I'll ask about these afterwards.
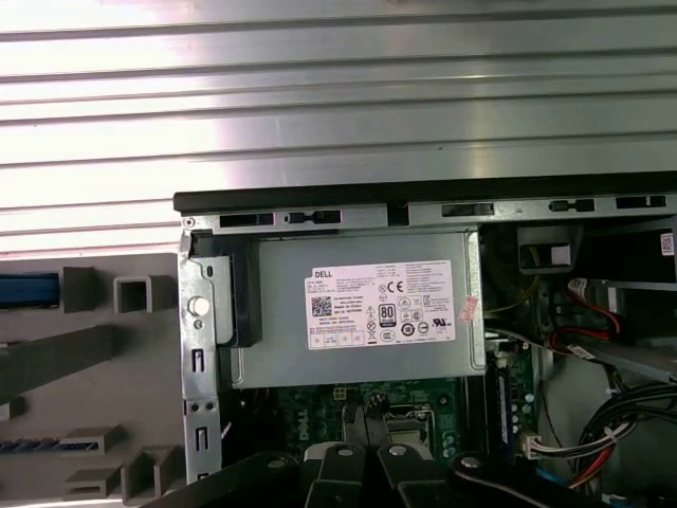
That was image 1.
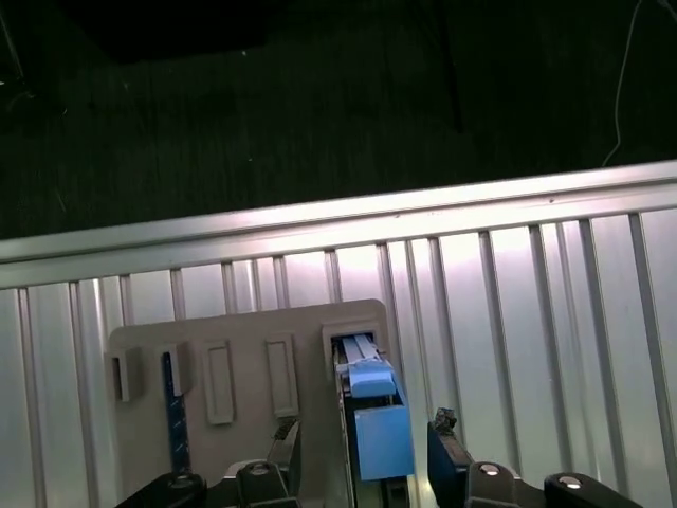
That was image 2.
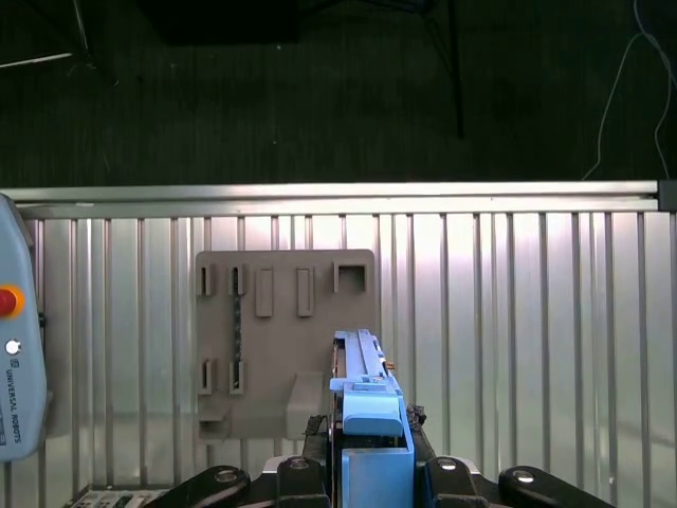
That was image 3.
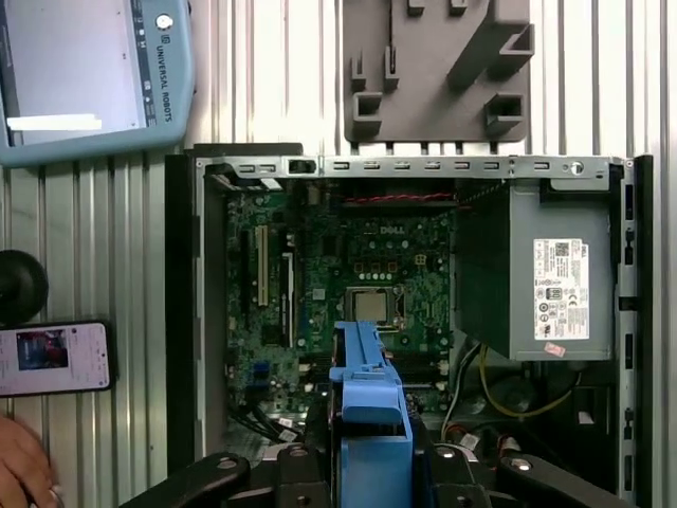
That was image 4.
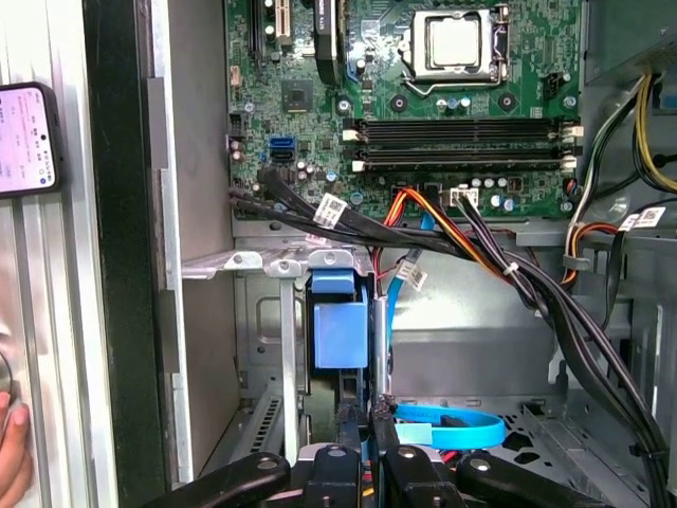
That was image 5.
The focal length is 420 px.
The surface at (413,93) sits 29.1 centimetres from the camera.
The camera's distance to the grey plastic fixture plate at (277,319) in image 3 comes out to 47.9 centimetres.
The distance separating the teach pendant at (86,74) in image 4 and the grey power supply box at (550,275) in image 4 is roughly 49.4 centimetres.
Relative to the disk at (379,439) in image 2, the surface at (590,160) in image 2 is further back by 99.1 centimetres.
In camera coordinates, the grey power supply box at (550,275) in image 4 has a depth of 32.0 centimetres.
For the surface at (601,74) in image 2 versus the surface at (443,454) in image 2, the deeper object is the surface at (601,74) in image 2.
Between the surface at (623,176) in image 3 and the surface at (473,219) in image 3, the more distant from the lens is the surface at (623,176) in image 3.
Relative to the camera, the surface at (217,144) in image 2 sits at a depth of 114.4 centimetres.
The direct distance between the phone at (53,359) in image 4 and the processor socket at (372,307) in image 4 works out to 36.0 centimetres.
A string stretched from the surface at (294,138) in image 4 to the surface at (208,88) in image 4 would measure 11.3 centimetres.
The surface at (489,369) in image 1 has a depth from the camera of 35.0 centimetres.
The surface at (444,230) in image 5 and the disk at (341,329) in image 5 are 11.7 centimetres apart.
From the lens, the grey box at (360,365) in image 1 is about 21.8 centimetres away.
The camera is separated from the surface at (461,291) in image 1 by 22.0 centimetres.
